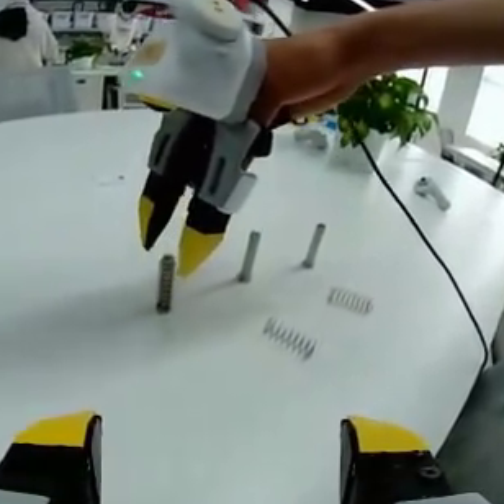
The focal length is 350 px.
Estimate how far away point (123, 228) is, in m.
0.436
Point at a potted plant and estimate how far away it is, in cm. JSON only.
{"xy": [387, 108], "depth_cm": 74.9}
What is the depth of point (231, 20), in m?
0.155
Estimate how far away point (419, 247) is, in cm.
55.4
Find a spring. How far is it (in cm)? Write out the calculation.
Pixel: (285, 336)
Opposite edges: (265, 327), (313, 352)
Apparent span = sqrt((313 - 265)^2 + (352 - 327)^2) = 54 px
Real span ≈ 5.3 cm
Distance from the camera = focal length * real span / apparent span = 350 * 5.3 / 54 = 34.4 cm
